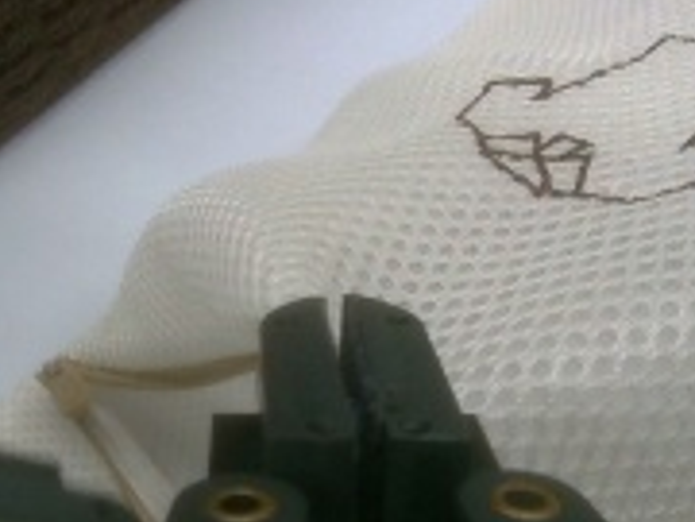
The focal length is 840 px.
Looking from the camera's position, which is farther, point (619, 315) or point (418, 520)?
point (619, 315)

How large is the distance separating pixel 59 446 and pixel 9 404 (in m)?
0.023

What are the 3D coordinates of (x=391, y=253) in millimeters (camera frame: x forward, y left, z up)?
(169, -8, 1)

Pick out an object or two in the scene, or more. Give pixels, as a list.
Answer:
- brown outline drawing (619,117)

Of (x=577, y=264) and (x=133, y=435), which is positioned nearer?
(x=577, y=264)

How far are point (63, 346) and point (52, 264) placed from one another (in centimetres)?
3.3

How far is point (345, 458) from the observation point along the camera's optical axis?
0.076 metres

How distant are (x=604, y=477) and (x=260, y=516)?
0.089 metres

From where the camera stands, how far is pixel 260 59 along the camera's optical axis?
13.18 inches

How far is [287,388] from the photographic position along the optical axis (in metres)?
0.085

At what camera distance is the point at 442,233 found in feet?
0.564

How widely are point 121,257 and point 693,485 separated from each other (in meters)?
0.200

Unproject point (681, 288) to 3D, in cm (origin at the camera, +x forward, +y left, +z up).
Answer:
(15.5, -5.8, -0.5)

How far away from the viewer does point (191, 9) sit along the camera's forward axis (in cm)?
35.3

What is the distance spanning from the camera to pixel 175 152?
0.311m

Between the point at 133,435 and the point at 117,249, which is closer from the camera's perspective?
the point at 133,435

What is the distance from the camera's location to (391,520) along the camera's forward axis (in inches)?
3.00

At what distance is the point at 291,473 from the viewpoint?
7.6 cm
